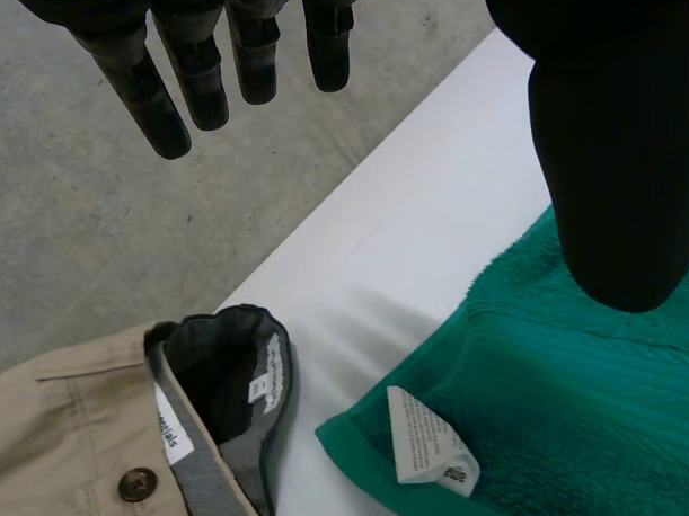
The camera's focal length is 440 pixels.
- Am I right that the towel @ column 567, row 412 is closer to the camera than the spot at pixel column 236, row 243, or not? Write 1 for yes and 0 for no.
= 1
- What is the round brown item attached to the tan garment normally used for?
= Fastening the garment closed.
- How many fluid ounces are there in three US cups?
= 24 US fluid ounces.
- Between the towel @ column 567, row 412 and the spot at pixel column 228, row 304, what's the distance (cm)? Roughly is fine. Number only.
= 42
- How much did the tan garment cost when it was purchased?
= The purchase price of the tan garment cannot be determined from the photo.
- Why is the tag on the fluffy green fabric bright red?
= The tag on the fluffy green fabric is not red; it is white with dark printing.
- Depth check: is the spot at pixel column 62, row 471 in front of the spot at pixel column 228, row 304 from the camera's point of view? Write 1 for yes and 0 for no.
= 1
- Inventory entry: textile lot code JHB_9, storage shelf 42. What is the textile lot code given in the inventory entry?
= The textile lot code given in the entry is JHB_9.
